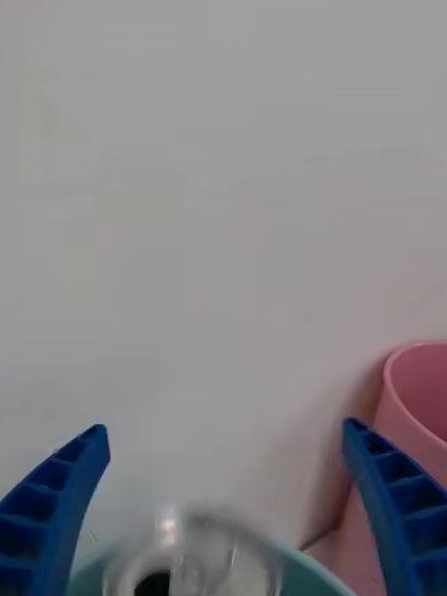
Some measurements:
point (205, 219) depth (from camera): 24.0 cm
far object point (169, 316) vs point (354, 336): point (354, 336)
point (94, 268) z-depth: 21.6 cm
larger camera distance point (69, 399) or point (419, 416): point (419, 416)
